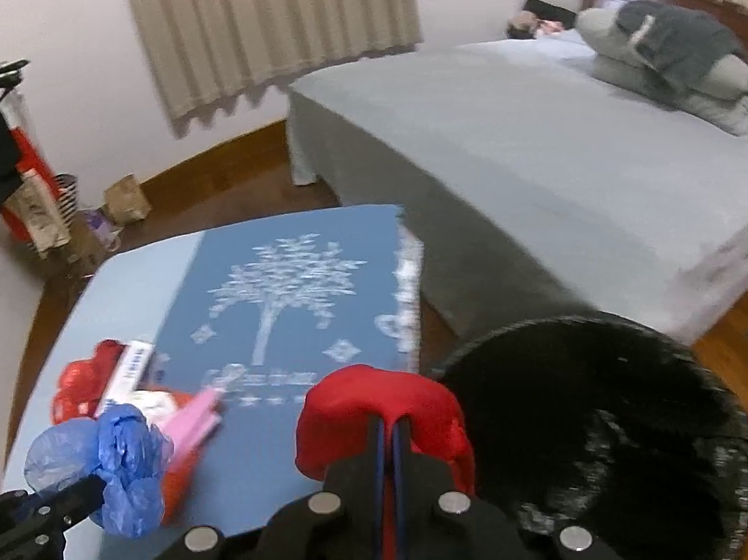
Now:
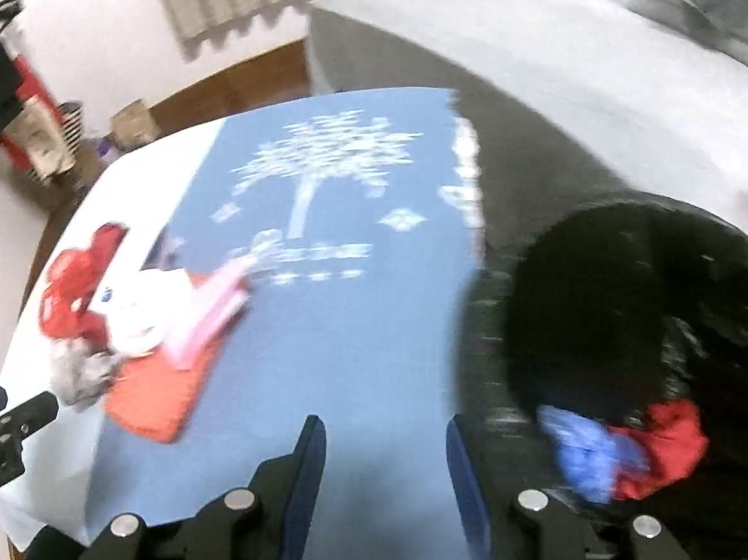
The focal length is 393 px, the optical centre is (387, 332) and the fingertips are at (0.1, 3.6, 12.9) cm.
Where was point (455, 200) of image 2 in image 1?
[389, 328]
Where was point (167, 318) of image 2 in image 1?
[158, 434]
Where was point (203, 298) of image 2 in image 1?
[186, 416]
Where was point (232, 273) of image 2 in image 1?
[209, 397]
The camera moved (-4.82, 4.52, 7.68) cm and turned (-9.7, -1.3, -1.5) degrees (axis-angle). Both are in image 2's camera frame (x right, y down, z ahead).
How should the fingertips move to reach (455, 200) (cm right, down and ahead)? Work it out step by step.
Same point in image 1: (389, 328)
Lens distortion: too large to triangulate
Depth ≈ 33.6 cm
Right of the camera ≈ 6.2 cm
Down from the camera ≈ -12.0 cm
Offset = (right, down, depth) − fingertips = (6.2, -12.0, 33.6) − (0.1, 3.6, 12.9) = (6.1, -15.6, 20.7) cm
Between the fingers? no
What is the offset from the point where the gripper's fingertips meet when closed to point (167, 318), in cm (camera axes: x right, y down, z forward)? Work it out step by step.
Same point in image 1: (158, 434)
Lens distortion: too large to triangulate
Depth ≈ 26.9 cm
Right of the camera ≈ -17.0 cm
Down from the camera ≈ -1.1 cm
Offset = (right, down, depth) − fingertips = (-17.0, -1.1, 26.9) − (0.1, 3.6, 12.9) = (-17.1, -4.7, 14.0) cm
Between the fingers? no
